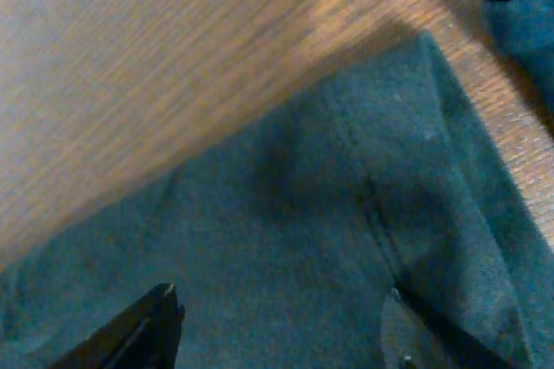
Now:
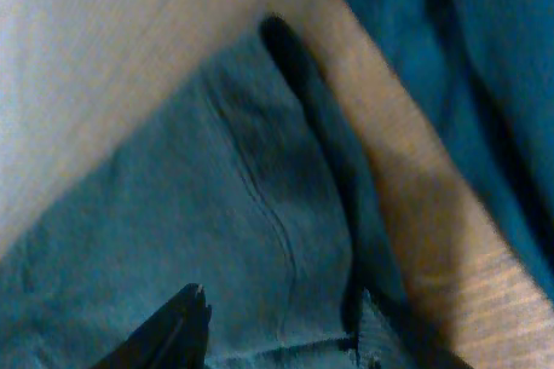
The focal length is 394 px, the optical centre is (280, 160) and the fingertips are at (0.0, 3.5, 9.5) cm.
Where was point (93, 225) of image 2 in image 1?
[122, 260]
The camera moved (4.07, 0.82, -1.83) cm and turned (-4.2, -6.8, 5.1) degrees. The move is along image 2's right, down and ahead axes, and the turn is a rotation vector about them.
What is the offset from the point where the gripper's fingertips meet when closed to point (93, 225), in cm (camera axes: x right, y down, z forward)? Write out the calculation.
In image 1: (122, 260)
Lens distortion: small
Corrected for the turn = (122, 260) rotated by (4.2, 6.8, -5.1) degrees = (184, 237)
Parallax in x = 184 - 93 = 91 px
Pixels from centre = 184 - 280 = -96 px
Depth = (focal length × move right - pixels from centre × move ahead) / parallax = (394 × 4.07 - (-96) × (-1.83)) / 91 = (1603.58 - 175.68) / 91 = 1427.9 / 91 = 15.7 cm
Right of the camera = (x - centre x) × depth / focal length = (93 - 280) × 15.7 / 394 = -7.5 cm
Down from the camera = (y - centre y) × depth / focal length = (225 - 160) × 15.7 / 394 = 2.6 cm
From the fingertips = (right, down, depth) - fingertips = (-7.5, 2.6, 15.7) - (0.0, 3.5, 9.5) = (-7.5, -0.9, 6.2) cm
Between the fingers? no
